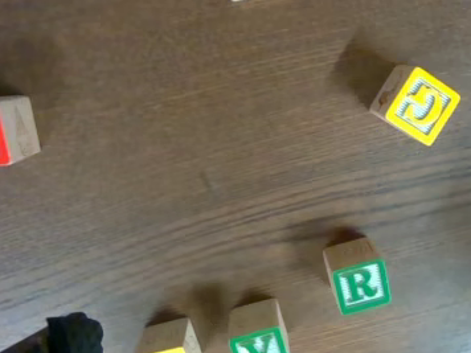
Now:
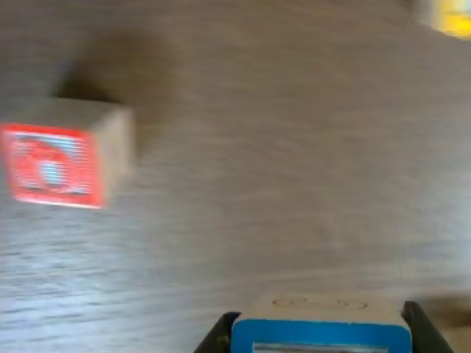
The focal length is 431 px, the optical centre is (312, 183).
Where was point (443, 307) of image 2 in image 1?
[318, 227]
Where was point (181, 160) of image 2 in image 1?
[78, 134]
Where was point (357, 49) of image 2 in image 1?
[192, 27]
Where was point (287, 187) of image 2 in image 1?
[165, 142]
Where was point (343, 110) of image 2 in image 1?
[193, 74]
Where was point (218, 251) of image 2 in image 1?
[122, 209]
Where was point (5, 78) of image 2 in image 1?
out of view
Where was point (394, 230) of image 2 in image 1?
[257, 165]
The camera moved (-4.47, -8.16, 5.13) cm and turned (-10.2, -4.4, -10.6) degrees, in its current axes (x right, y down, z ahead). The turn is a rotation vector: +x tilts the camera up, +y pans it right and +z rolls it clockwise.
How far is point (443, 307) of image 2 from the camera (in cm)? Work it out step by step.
Match in image 1: (318, 227)
Lens distortion: small
Without the rotation = (318, 227) rotated by (10.2, 4.4, 10.6) degrees = (350, 154)
Disparity in y = 154 − 307 = -153 px
Pixels from centre = 154 − 183 = -29 px
Depth = (focal length × move down − pixels from centre × move ahead) ÷ disparity = (431 × (-8.16) − (-29) × 5.13) ÷ (-153) = (-3516.96 − (-148.77)) ÷ (-153) = -3368.19 ÷ (-153) = 22.0 cm
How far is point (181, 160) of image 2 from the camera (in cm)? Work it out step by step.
Match in image 1: (78, 134)
Lens distortion: small
Without the rotation = (78, 134) rotated by (10.2, 4.4, 10.6) degrees = (130, 17)
Disparity in y = 17 − 160 = -143 px
Pixels from centre = 17 − 183 = -166 px
Depth = (focal length × move down − pixels from centre × move ahead) ÷ disparity = (431 × (-8.16) − (-166) × 5.13) ÷ (-143) = (-3516.96 − (-851.58)) ÷ (-143) = -2665.38 ÷ (-143) = 18.6 cm
